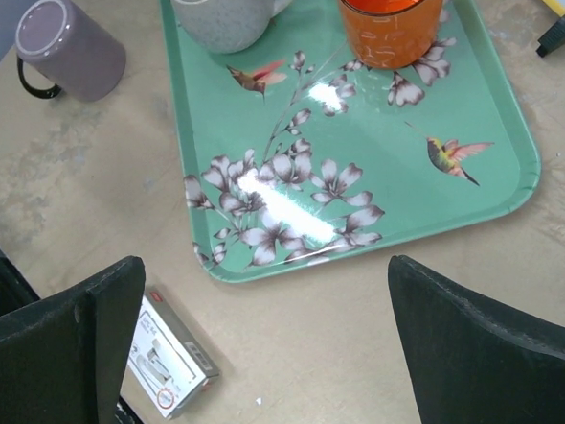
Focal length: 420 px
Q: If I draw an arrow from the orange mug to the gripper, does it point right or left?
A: left
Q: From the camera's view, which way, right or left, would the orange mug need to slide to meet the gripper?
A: left
